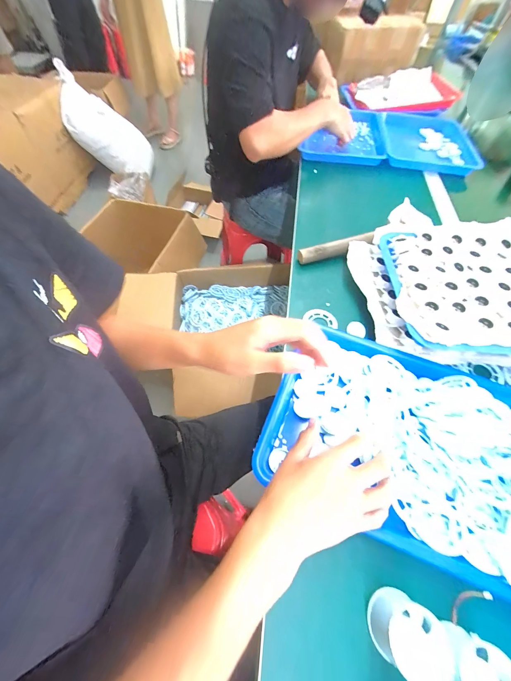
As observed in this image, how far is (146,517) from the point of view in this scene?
0.292 metres

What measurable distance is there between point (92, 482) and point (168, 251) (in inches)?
49.09

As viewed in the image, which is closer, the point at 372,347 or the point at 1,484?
the point at 1,484

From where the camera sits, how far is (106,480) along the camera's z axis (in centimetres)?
22.6

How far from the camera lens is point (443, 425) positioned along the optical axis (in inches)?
13.15

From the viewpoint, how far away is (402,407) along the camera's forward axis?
377 millimetres

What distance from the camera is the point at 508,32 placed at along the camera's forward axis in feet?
5.206

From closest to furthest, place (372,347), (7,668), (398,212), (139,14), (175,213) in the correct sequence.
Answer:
(7,668)
(372,347)
(398,212)
(175,213)
(139,14)

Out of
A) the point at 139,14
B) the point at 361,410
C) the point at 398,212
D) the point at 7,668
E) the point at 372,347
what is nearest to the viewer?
the point at 7,668

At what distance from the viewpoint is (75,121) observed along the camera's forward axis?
65.29 inches

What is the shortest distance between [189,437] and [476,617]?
459mm

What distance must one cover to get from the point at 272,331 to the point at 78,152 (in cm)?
230.7

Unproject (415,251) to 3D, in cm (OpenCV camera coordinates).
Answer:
(27.9, -15.5, 46.6)

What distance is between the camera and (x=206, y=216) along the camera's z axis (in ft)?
5.253

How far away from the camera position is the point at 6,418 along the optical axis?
0.519 ft

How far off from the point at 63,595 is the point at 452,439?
0.398 metres

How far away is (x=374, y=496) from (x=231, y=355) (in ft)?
0.669

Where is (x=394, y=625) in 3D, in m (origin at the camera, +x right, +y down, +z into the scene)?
(0.127, 0.261, 0.245)

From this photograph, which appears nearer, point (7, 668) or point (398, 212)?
point (7, 668)

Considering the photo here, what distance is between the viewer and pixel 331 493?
10.07 inches

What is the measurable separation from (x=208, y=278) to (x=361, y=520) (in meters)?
0.909

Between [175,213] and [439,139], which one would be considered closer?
[439,139]

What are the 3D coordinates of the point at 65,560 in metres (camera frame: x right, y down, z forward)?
(-0.130, 0.151, 0.183)
